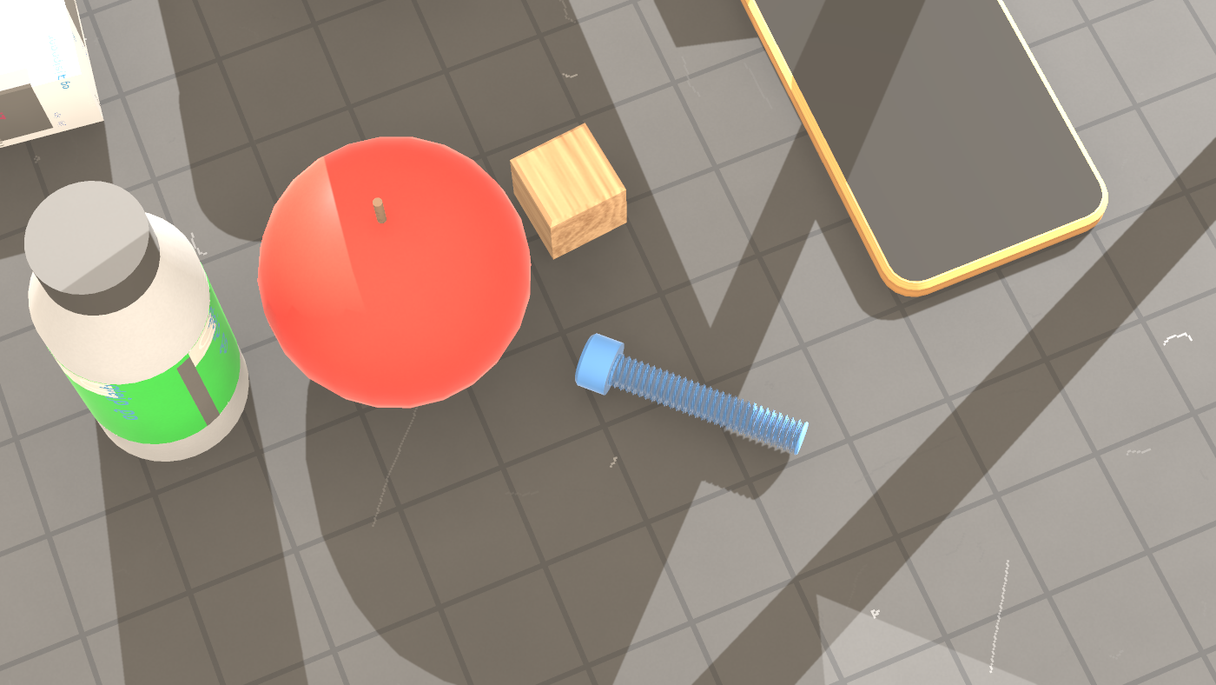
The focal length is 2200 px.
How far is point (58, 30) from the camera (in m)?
0.631
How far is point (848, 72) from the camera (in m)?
0.647
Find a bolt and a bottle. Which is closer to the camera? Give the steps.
Bolt: at (681, 394), depth ≈ 60.7 cm
Bottle: at (133, 322), depth ≈ 54.0 cm
Depths: 54.0 < 60.7
Closer to the camera: bottle
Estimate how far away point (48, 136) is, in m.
0.652
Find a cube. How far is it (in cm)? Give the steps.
Position in the image: (569, 190)
Edges: (545, 143), (593, 238)
Apparent span = √((593 - 545)² + (238 - 143)²) = 106 px
Real span ≈ 3.1 cm
Depth = focal length · real span / apparent span = 2200 · 3.1 / 106 = 64.3 cm
